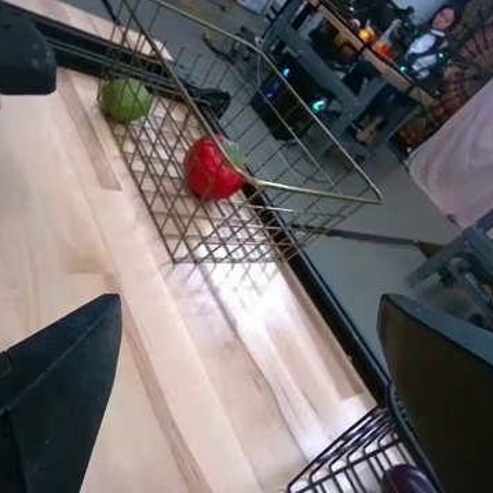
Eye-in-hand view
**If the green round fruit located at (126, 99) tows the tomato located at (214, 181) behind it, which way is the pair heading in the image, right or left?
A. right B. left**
B. left

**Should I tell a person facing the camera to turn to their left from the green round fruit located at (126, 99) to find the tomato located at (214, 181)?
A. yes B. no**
A. yes

